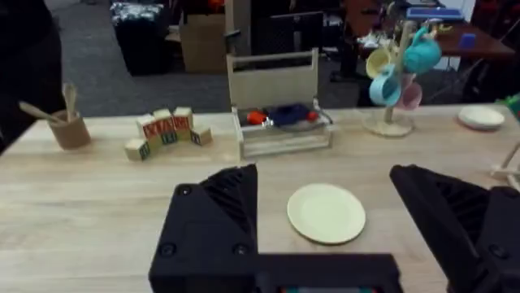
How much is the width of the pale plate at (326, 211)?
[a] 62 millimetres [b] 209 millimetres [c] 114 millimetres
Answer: [c] 114 millimetres
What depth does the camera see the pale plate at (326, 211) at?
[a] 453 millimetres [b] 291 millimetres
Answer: [a] 453 millimetres
